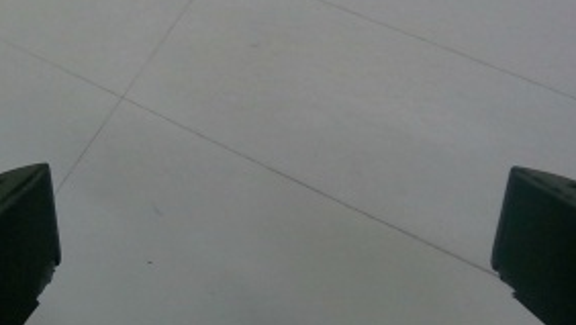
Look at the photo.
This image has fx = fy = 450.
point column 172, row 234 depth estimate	179 millimeters.
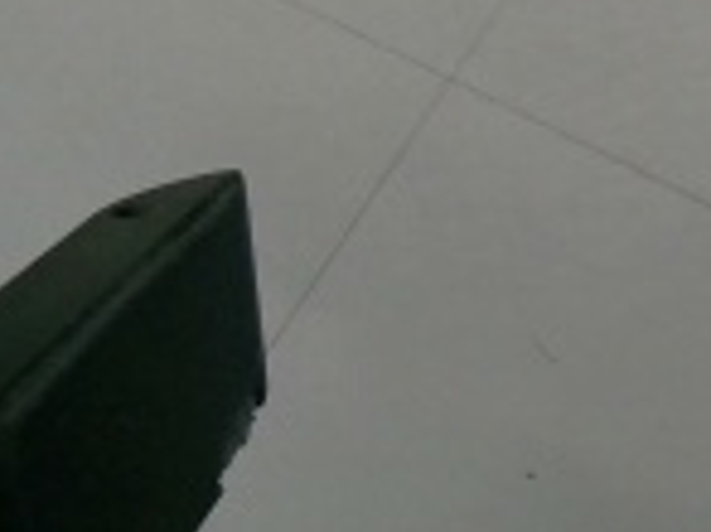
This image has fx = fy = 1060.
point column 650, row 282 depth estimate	185 millimeters.
